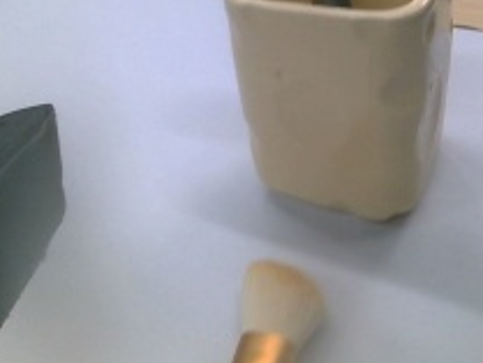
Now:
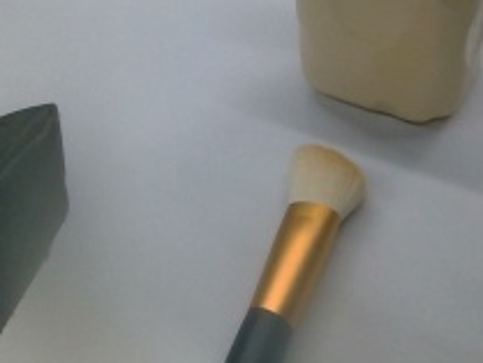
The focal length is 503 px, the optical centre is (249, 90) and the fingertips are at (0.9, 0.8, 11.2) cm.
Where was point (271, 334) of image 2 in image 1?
out of view
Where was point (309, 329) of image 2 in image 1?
out of view
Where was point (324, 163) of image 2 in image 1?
[277, 284]
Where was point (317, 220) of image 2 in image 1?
[272, 355]
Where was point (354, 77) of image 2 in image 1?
[307, 178]
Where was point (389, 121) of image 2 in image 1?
[348, 220]
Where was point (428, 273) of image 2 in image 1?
out of view
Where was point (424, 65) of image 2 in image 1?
[376, 166]
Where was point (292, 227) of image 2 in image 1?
[246, 362]
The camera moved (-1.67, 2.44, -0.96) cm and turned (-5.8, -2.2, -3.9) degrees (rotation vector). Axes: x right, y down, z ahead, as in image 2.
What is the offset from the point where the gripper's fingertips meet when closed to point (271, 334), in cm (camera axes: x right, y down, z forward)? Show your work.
In image 1: out of view, so can't triangulate
Estimated depth ≈ 16.2 cm
Right of the camera = (x − centre x) × depth ÷ focal length = (271 − 249) × 16.2 ÷ 503 = 0.7 cm
Down from the camera = (y − centre y) × depth ÷ focal length = (334 − 90) × 16.2 ÷ 503 = 7.9 cm
Offset = (right, down, depth) − fingertips = (0.7, 7.9, 16.2) − (0.9, 0.8, 11.2) = (-0.2, 7.1, 5.0) cm
If I closed now, would that point be between the fingertips? no
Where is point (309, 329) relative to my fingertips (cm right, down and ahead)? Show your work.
In image 1: out of view, so can't triangulate
Estimated depth ≈ 17.6 cm
Right of the camera = (x − centre x) × depth ÷ focal length = (309 − 249) × 17.6 ÷ 503 = 2.1 cm
Down from the camera = (y − centre y) × depth ÷ focal length = (329 − 90) × 17.6 ÷ 503 = 8.4 cm
Offset = (right, down, depth) − fingertips = (2.1, 8.4, 17.6) − (0.9, 0.8, 11.2) = (1.2, 7.6, 6.4) cm
If I closed now, would that point be between the fingertips? no
